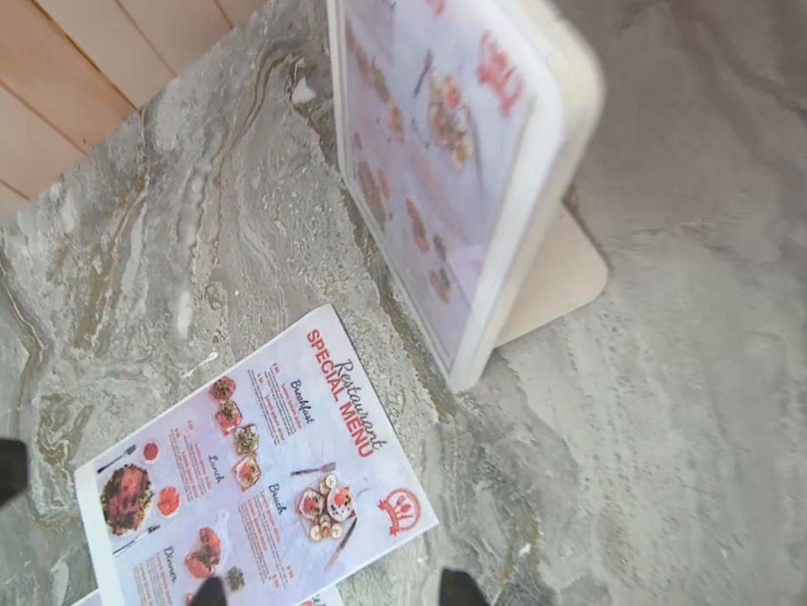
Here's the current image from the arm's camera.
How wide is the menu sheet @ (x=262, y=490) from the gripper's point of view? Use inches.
The menu sheet @ (x=262, y=490): about 5.4 in.

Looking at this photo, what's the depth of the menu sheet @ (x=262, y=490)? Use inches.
The depth is 13.6 in.

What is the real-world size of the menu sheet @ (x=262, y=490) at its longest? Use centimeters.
I'd guess 20.5 cm.

